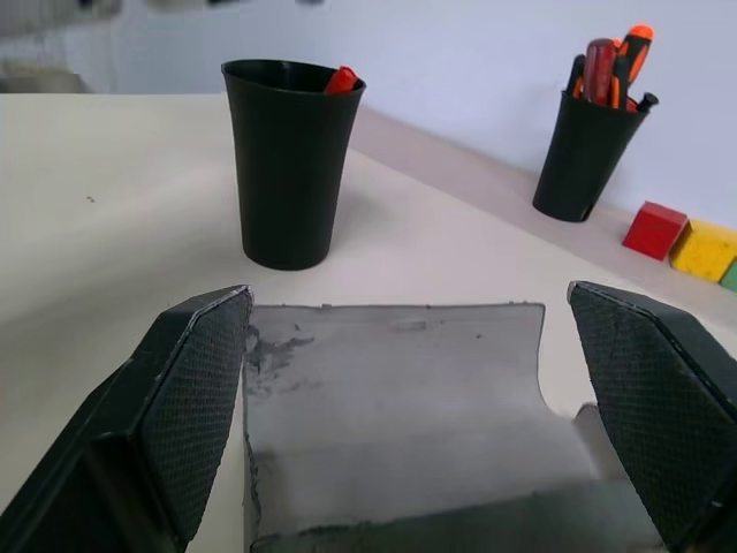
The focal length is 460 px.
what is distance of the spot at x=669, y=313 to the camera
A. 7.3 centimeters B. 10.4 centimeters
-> A.
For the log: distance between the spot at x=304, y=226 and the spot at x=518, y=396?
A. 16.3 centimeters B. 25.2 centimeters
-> A.
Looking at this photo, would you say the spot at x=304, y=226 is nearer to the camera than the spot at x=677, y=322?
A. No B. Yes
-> A.
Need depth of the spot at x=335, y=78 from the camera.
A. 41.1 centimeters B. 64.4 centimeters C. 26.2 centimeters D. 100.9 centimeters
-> C.
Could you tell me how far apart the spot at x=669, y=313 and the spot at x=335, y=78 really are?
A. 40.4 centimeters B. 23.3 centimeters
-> B.
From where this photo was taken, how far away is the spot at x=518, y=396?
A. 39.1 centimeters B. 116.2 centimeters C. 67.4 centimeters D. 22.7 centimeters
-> D.
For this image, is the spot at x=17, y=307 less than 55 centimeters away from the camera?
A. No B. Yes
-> B.
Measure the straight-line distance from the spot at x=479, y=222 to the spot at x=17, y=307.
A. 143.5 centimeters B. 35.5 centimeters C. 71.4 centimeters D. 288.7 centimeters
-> B.
